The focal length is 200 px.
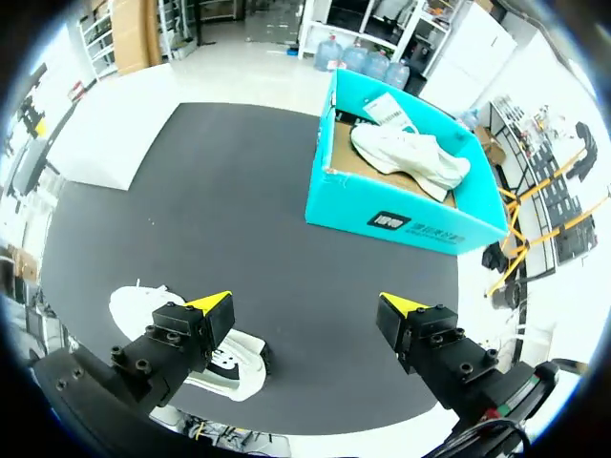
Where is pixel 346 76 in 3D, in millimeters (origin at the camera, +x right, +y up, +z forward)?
(81, 309, 332)

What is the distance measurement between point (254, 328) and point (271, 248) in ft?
0.45

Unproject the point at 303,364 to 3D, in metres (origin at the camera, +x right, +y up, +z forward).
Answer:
(-0.006, -0.229, 0.273)

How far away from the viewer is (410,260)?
14.54 inches

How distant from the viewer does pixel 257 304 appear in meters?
0.30

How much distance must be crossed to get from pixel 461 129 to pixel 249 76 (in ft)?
7.08

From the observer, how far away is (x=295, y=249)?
0.34m

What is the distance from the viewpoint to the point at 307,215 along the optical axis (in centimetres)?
33.4

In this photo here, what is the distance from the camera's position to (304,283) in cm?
32.2

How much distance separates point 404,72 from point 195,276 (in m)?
2.69

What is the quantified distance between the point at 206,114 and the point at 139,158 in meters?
0.20

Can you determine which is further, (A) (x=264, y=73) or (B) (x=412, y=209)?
(A) (x=264, y=73)

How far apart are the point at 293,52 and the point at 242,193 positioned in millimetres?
2750

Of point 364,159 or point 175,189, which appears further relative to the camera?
point 364,159

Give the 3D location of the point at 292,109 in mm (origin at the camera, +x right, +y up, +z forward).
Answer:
(-126, 1011, 1555)

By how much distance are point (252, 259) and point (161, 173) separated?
0.28 m

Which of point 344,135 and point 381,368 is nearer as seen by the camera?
point 381,368

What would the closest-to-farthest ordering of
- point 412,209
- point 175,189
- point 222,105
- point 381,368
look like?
point 412,209, point 381,368, point 175,189, point 222,105

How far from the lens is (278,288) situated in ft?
1.02

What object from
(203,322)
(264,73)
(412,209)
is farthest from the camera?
(264,73)

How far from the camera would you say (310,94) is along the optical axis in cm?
167.3

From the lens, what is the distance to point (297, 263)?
1.087 ft

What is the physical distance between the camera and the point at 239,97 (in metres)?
1.54
